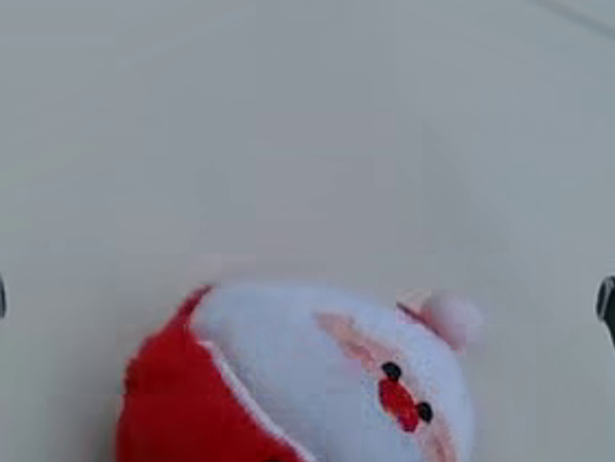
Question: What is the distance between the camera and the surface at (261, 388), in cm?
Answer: From the viewpoint of this photo, the surface at (261, 388) is 14.9 cm away.

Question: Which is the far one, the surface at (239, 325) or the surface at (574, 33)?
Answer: Comparing the surface at (574, 33) and the surface at (239, 325), the more distant object is the surface at (574, 33).

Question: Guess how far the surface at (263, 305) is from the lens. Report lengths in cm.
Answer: The surface at (263, 305) has a depth from the camera of 16.2 cm.

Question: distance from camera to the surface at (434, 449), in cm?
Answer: The camera sees the surface at (434, 449) at a depth of 15.2 cm.

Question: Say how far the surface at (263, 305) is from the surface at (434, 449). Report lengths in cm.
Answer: Measured in 3D, the distance from the surface at (263, 305) to the surface at (434, 449) is 4.0 cm.

